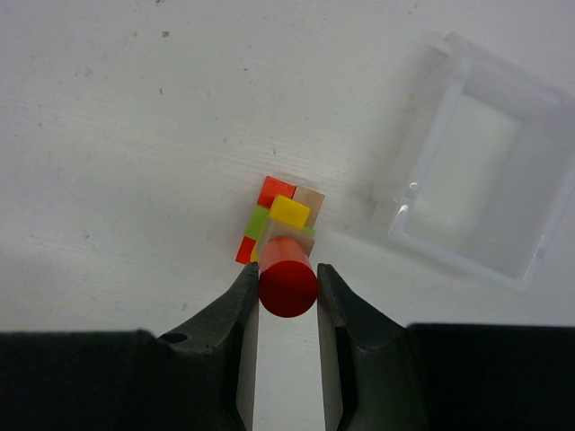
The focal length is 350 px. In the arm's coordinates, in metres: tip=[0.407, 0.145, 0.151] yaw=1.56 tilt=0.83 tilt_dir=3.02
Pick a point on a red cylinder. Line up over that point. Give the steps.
Red cylinder: pixel (287, 287)
Going straight down, the gripper lands at: (291, 263)
Offset right in the picture ≈ -0.003 m
Offset up in the picture ≈ -0.007 m
Picture right, in the arm's axes = (cos(yaw), sin(yaw)) = (cos(1.56), sin(1.56)) = (0.011, 1.000)
Picture up, in the arm's axes = (-sin(yaw), cos(yaw)) = (-1.000, 0.011)
Move = offset right · picture right + offset up · picture up = -0.003 · (0.011, 1.000) + (-0.007) · (-1.000, 0.011) = (0.007, -0.003) m
Goal = tip + move = (0.407, 0.145) + (0.007, -0.003) = (0.414, 0.142) m
Distance to move = √(0.007² + (-0.003)²) = 0.008 m
Lined up to begin with (within 0.02 m)? 0.008 < 0.02, so yes
